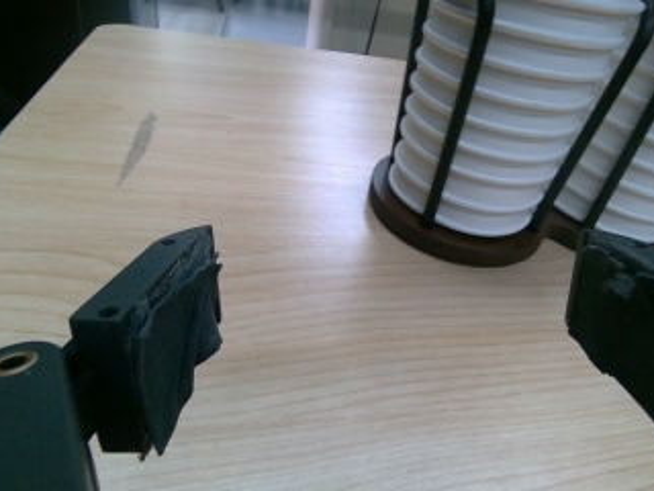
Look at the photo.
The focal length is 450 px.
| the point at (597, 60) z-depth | 7 in |
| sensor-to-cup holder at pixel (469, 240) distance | 9 in |
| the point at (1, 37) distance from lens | 45 in |
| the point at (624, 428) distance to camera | 7 in |
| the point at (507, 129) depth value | 7 in |
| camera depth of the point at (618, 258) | 3 in |
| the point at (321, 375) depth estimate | 7 in |
